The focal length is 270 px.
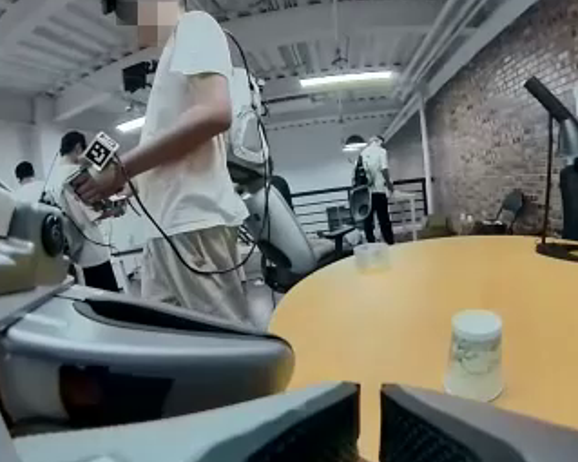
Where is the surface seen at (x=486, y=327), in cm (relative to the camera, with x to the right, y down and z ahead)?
(20.2, 10.2, 22.6)

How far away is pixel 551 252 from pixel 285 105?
4905 mm

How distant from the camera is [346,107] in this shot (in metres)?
4.822

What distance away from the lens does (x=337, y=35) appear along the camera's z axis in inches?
102.07

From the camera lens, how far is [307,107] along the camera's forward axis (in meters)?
4.845

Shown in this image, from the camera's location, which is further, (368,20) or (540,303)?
(368,20)

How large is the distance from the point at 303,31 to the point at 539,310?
3.208 metres

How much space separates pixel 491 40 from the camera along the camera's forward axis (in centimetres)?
197.8

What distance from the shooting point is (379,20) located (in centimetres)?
242.7

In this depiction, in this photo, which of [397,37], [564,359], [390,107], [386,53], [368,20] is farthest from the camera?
[390,107]

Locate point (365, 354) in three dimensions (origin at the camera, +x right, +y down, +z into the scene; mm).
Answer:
(110, 190, 384)

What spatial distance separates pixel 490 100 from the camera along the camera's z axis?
2.241m

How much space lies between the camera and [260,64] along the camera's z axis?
3.736m

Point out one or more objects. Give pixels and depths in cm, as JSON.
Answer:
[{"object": "cup", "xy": [473, 350], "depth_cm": 22.3}]

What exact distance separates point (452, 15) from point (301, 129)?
3.338 meters

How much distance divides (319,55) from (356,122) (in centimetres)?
166.1

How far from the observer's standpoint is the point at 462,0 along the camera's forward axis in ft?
5.707

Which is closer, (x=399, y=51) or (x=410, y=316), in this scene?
(x=410, y=316)
